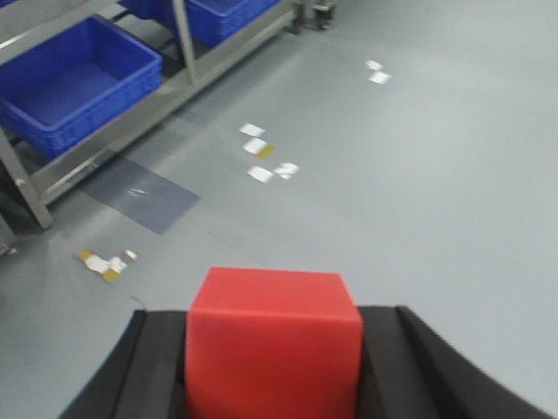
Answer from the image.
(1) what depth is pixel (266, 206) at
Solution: 1.47 m.
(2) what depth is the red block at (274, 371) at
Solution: 0.10 m.
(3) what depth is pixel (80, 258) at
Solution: 1.38 m.
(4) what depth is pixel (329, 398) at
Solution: 0.10 m.
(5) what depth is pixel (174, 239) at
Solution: 1.41 m.
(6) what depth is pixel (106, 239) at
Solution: 1.42 m.
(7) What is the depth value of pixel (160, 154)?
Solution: 1.65 m.
